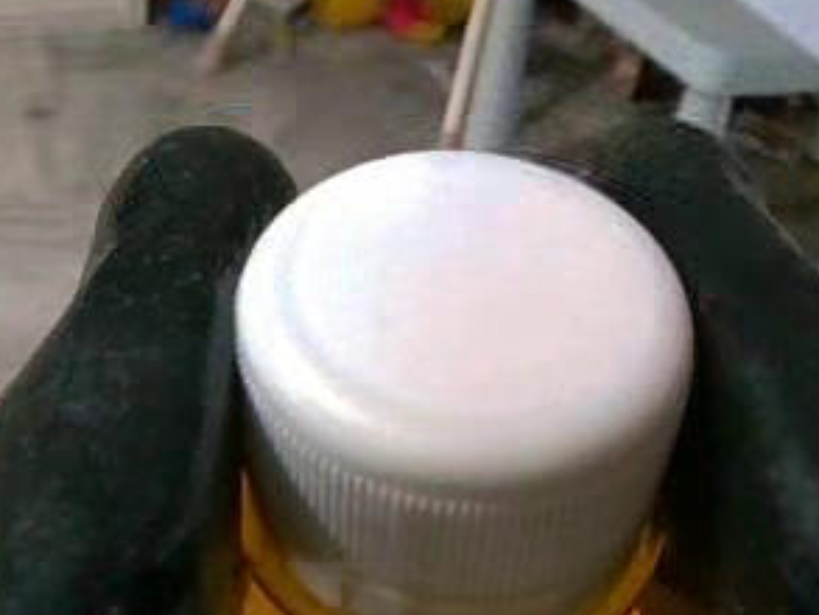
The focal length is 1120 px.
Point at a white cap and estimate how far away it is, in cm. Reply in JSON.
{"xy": [462, 328], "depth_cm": 6.5}
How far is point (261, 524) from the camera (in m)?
0.07
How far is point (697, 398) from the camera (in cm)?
6.7
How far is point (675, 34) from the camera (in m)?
1.13
